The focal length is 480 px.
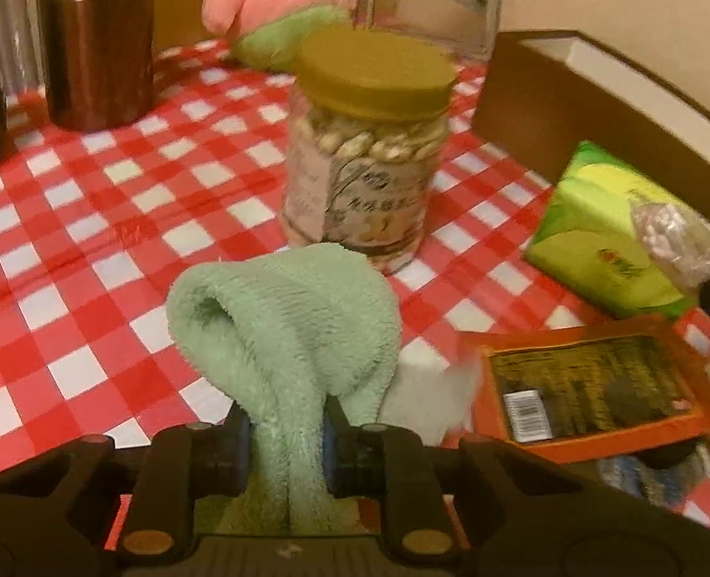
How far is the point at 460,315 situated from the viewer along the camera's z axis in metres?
0.311

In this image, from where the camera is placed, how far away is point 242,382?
13.1 centimetres

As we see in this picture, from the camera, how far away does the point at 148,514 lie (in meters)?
0.063

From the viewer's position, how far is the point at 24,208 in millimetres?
296

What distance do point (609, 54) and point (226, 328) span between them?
0.637m

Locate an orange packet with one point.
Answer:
(602, 389)

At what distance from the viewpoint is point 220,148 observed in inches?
15.16

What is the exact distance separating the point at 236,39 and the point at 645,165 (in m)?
0.436

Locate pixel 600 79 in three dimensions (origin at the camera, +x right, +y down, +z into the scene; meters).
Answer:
(0.348, -0.283, 0.552)

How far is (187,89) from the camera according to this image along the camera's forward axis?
45.4 cm

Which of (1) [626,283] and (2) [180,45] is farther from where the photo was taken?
(2) [180,45]

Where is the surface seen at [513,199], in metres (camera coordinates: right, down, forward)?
(0.147, -0.080, 0.416)

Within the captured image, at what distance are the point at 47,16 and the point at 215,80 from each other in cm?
20.9

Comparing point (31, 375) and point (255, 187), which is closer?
point (31, 375)

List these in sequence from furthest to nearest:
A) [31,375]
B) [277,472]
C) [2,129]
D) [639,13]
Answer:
[639,13] → [2,129] → [31,375] → [277,472]

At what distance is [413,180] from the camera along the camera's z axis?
0.267 m

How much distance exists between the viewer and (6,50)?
3.005 ft

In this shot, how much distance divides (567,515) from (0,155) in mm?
471

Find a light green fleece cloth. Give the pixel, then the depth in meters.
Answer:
(288,320), 0.134 meters
